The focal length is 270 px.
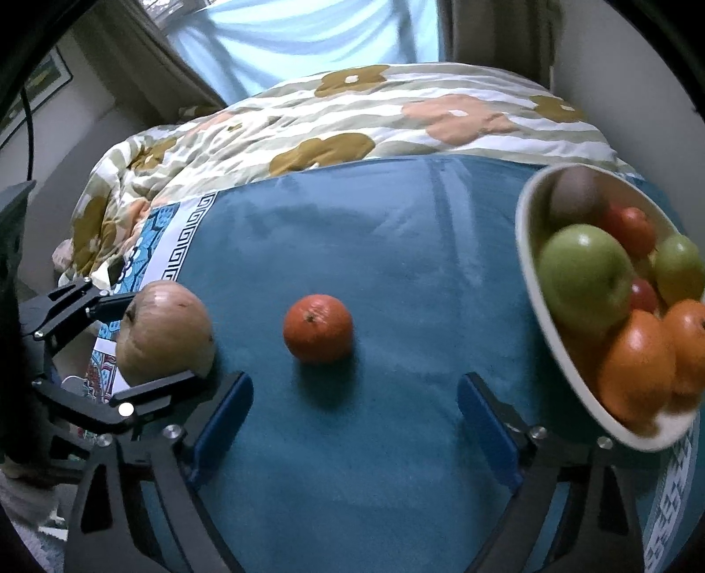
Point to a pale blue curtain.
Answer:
[309,35]

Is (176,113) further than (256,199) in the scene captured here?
Yes

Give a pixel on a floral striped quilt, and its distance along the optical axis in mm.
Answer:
[397, 118], 550 mm

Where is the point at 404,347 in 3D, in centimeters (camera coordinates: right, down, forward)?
(2.7, 2.5, 14.1)

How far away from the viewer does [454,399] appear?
0.123 metres

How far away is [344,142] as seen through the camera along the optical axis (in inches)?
21.34

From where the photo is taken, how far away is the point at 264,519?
11.0 centimetres

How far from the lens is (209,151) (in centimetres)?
71.2

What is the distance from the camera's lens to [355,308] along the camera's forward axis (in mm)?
157

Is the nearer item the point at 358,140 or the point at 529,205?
the point at 529,205

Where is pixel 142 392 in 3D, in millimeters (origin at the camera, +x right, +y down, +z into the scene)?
(-103, 45, 96)

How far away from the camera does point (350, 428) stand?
128 mm

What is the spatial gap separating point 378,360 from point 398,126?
603 millimetres

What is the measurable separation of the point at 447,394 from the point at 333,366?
0.062 meters

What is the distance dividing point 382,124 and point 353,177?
18.65 inches

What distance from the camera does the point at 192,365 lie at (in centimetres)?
12.8

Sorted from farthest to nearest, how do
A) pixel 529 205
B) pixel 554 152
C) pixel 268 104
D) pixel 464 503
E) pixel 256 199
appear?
pixel 268 104 > pixel 554 152 > pixel 256 199 > pixel 529 205 > pixel 464 503

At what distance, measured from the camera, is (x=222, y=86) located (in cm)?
100.4

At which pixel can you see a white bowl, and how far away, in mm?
(526,265), 109 mm

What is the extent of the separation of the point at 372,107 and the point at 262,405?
75.9 centimetres

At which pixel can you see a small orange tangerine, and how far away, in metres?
(318,328), 0.126 metres
